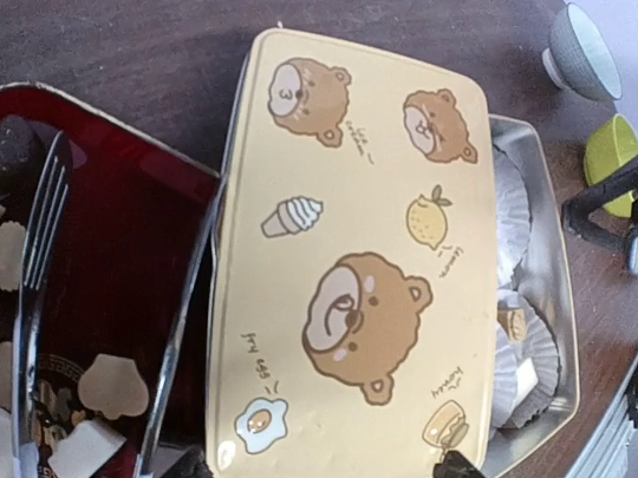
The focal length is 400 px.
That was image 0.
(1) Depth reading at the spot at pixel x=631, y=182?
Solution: 0.162m
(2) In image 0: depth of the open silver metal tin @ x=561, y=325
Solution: 0.219m
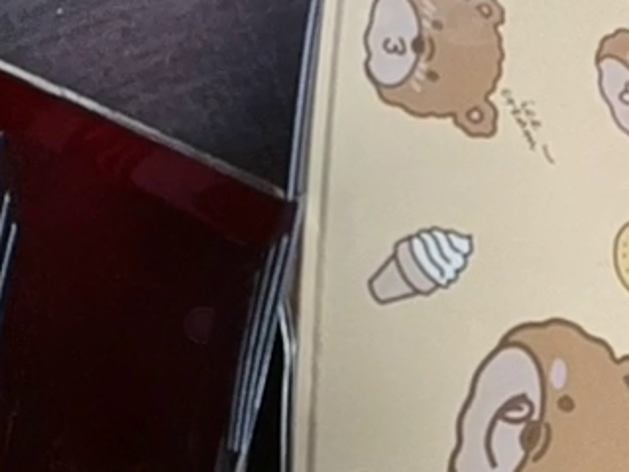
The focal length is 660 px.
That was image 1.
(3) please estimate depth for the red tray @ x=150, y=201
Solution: 0.160m
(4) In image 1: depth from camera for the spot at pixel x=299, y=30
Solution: 0.188m
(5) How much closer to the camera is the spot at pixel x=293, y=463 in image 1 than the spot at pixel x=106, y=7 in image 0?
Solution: 0.036m
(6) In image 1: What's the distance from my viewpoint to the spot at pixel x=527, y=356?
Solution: 0.134m
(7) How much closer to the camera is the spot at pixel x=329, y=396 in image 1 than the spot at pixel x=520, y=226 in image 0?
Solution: 0.107m
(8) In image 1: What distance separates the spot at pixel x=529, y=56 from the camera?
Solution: 0.151m
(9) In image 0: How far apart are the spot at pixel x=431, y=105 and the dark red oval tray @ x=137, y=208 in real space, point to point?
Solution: 0.136m
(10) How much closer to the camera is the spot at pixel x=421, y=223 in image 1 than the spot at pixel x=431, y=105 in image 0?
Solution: 0.031m
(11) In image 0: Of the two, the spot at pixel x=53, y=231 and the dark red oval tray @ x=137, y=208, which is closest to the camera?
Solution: the spot at pixel x=53, y=231
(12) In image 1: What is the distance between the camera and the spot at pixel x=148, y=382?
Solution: 0.150m
